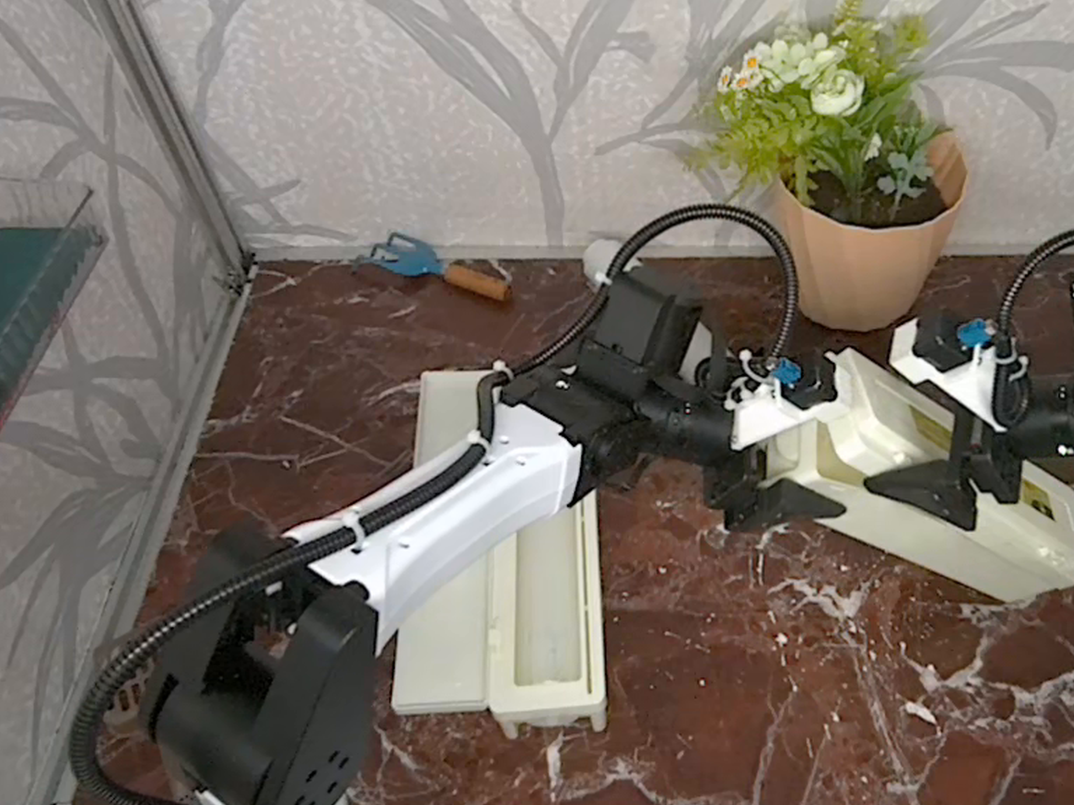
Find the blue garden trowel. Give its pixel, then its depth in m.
(396, 254), 1.244 m
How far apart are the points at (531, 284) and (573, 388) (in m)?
0.549
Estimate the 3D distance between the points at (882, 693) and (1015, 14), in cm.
67.1
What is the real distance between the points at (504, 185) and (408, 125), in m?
0.128
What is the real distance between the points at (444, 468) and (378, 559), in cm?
7.9
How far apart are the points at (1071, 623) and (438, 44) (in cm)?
83.3
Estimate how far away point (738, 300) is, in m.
1.178
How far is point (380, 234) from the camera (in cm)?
125.2
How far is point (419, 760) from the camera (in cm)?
86.1
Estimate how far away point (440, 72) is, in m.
1.083
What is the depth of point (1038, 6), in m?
1.030
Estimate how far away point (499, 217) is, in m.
1.236
